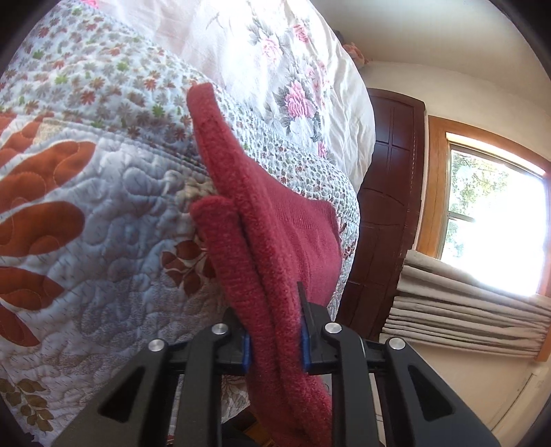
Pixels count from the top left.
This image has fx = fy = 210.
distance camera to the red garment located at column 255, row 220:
9 centimetres.
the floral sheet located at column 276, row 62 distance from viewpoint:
45 centimetres.
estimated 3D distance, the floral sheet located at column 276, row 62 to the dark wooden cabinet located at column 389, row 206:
101 centimetres.
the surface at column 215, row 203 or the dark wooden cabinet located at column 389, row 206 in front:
The surface at column 215, row 203.
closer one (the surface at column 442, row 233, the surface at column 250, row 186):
The surface at column 250, row 186.
